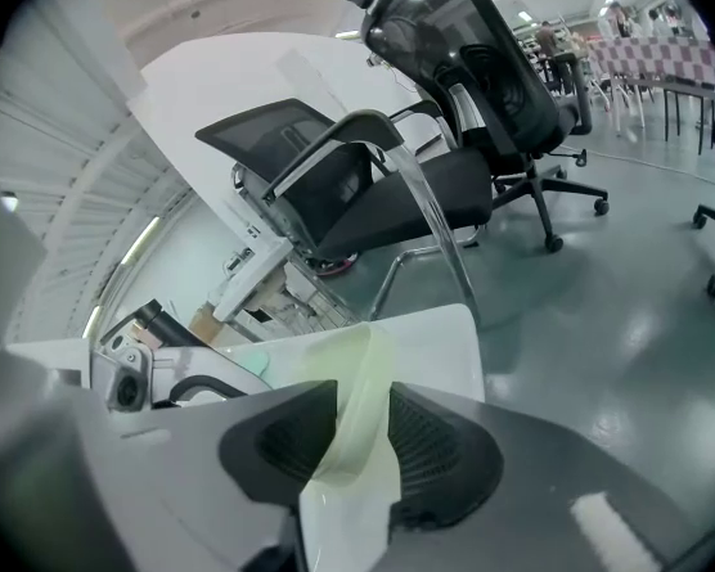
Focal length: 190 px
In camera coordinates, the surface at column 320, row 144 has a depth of 27.4 centimeters.
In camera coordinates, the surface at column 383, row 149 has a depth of 24.6 centimeters.
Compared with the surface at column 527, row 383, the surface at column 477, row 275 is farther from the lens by 31.6 centimeters.
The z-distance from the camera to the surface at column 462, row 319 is 11.9 centimeters.
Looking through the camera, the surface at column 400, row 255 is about 102.0 centimeters away.
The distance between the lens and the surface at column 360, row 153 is 66.3 centimeters.
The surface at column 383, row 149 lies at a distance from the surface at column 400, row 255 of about 79.9 centimeters.
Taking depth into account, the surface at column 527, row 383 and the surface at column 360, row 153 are 91.6 centimeters apart.
